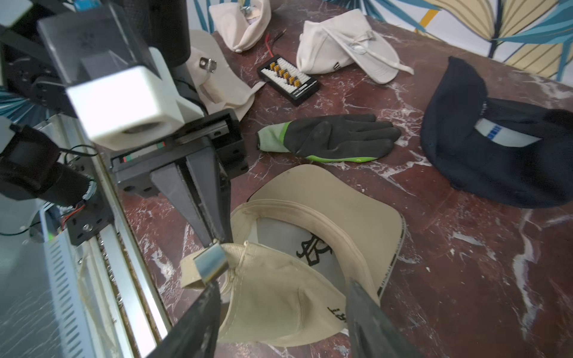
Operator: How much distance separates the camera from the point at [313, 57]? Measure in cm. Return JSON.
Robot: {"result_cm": 38.8}
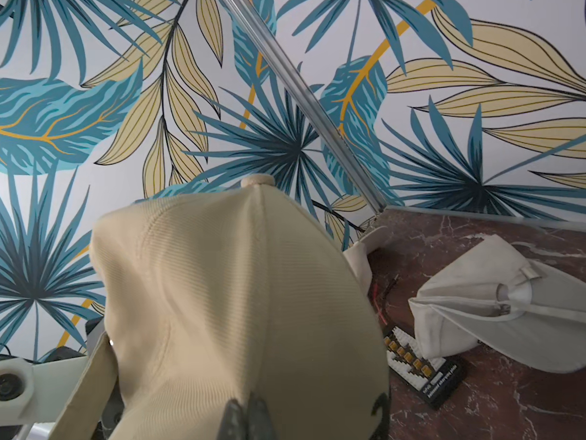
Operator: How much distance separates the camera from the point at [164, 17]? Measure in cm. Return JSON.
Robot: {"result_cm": 70.7}
